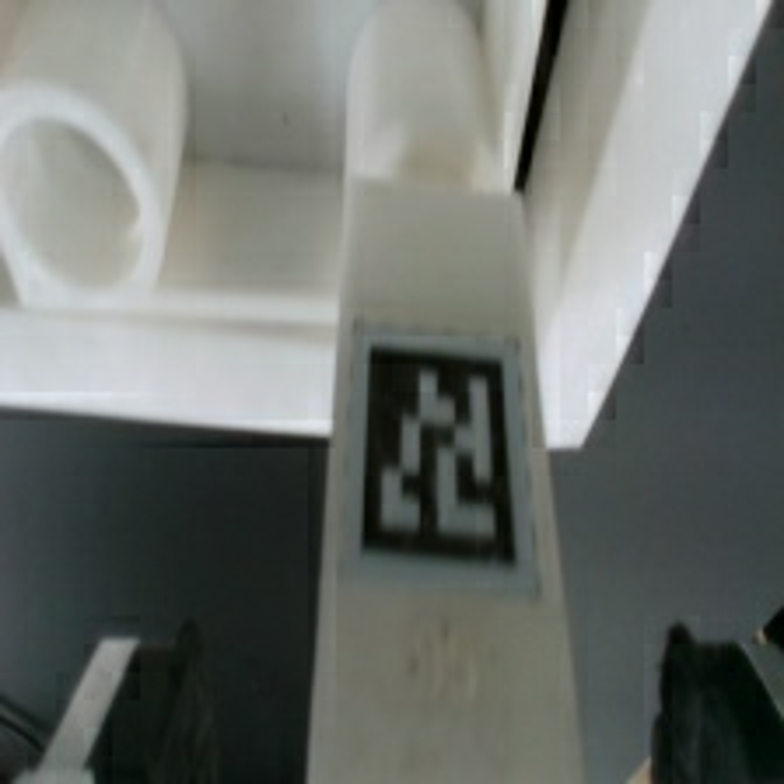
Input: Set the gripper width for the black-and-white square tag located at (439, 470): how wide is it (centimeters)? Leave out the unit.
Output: 2.5
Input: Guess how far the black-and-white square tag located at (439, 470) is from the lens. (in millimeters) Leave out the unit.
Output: 79
